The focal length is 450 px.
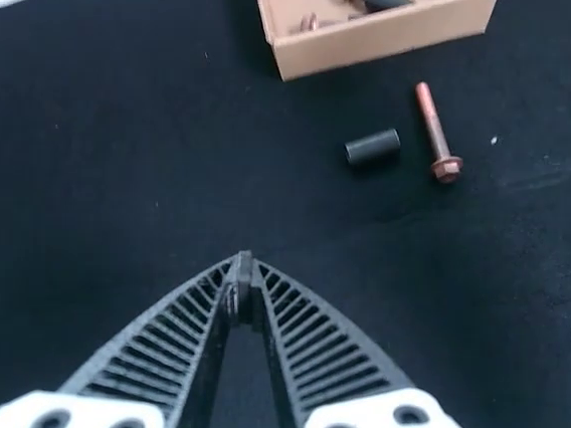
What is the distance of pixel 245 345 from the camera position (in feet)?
0.91

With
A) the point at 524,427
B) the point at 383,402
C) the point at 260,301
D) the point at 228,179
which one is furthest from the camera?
the point at 228,179

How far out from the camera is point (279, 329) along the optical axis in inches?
4.04

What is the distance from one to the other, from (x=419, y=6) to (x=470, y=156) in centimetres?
10.1

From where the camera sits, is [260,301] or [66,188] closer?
[260,301]

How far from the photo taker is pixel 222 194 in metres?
0.32

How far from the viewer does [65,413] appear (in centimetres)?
7.4

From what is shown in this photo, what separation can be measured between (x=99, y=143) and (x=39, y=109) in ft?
0.24

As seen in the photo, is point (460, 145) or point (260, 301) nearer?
point (260, 301)

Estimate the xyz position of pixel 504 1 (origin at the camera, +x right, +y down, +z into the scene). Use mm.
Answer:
(158, -154, 330)

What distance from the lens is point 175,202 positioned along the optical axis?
1.075 ft

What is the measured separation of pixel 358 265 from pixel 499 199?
95 mm

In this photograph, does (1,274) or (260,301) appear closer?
(260,301)

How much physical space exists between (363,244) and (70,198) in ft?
0.73

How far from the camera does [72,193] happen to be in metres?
0.35

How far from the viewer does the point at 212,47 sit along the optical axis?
371 millimetres

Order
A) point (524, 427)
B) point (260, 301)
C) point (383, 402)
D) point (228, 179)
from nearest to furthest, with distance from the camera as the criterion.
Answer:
point (383, 402) < point (260, 301) < point (524, 427) < point (228, 179)

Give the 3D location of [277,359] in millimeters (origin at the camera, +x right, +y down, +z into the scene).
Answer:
(-2, 31, 95)

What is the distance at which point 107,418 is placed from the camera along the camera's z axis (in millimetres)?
72

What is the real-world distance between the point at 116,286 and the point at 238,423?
12.4 cm

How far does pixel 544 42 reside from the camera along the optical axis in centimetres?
31.2

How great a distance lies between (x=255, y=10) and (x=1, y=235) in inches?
10.52

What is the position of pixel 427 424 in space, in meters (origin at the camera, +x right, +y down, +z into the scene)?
(0.023, 0.035, 0.075)
